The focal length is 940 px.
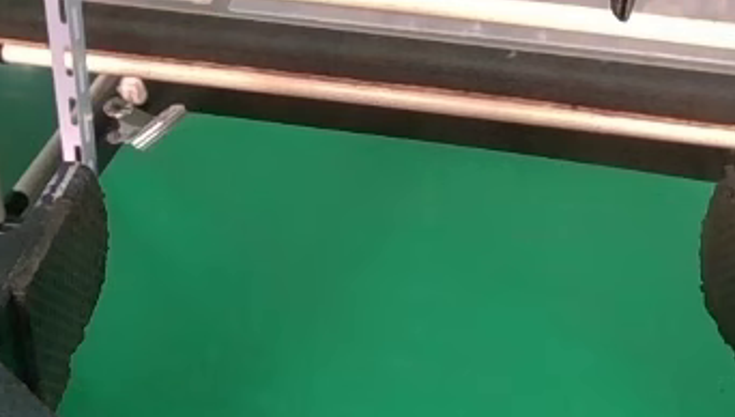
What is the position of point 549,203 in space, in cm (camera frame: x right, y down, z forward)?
(14.7, -0.5, 75.8)

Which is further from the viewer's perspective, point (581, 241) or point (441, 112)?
point (441, 112)

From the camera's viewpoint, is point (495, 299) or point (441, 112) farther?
point (441, 112)

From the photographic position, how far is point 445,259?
2.294 feet

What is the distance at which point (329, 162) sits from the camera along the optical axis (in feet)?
2.58

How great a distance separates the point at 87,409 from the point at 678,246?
0.45m

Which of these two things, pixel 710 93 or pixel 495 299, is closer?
pixel 495 299

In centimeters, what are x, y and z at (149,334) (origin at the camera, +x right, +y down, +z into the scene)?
(-14.4, 8.2, 62.3)

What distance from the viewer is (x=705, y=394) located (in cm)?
61.5

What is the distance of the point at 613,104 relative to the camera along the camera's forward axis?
3.187 feet

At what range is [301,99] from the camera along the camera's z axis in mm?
1033

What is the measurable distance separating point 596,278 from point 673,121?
0.34m

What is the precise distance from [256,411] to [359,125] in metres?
0.49

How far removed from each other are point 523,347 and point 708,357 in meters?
0.12

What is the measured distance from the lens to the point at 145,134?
2.581 ft

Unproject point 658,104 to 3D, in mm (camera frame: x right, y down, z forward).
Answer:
(302, -109, 967)

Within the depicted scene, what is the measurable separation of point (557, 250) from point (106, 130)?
0.54 metres

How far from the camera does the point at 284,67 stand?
3.282 feet

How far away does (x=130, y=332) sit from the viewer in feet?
2.05

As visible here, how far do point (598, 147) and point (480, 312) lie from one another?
43.1cm

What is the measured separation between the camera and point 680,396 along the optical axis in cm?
61.2
